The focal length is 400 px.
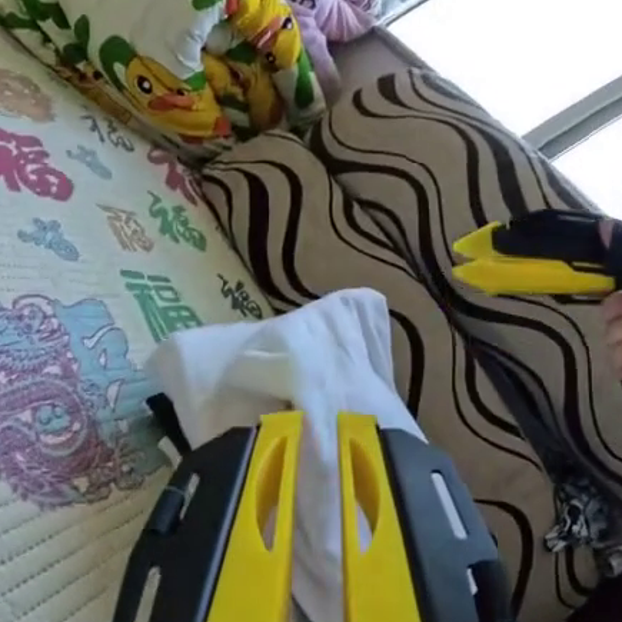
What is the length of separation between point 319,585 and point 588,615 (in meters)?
0.548

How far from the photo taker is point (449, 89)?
693 millimetres

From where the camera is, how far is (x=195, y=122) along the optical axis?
66.6cm

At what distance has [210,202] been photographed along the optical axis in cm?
67.9

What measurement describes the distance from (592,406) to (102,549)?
23.61 inches

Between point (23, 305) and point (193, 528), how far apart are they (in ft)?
0.837

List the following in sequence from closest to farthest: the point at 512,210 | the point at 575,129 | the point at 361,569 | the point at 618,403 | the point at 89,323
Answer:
the point at 361,569
the point at 89,323
the point at 618,403
the point at 512,210
the point at 575,129

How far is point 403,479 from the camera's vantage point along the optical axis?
87 millimetres

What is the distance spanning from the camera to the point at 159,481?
0.242 m

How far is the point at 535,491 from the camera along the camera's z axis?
47.9cm

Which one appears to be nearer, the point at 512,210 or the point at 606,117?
the point at 512,210

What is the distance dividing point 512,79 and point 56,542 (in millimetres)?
1327

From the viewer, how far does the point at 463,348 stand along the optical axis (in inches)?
22.09

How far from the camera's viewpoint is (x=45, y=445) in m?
0.193

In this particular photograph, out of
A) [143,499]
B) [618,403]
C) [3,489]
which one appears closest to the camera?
[3,489]

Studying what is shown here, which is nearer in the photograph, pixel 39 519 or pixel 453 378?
pixel 39 519

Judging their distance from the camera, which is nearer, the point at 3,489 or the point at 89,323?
the point at 3,489

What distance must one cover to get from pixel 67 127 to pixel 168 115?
19.3 cm

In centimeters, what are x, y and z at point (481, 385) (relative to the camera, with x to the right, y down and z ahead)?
(24.6, 9.9, 54.0)

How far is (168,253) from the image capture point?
47.1 centimetres

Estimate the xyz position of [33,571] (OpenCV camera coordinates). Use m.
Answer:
(-0.139, 0.117, 0.139)

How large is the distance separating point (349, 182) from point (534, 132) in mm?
654

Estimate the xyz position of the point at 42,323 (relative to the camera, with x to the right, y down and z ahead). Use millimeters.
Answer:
(-190, 0, 251)
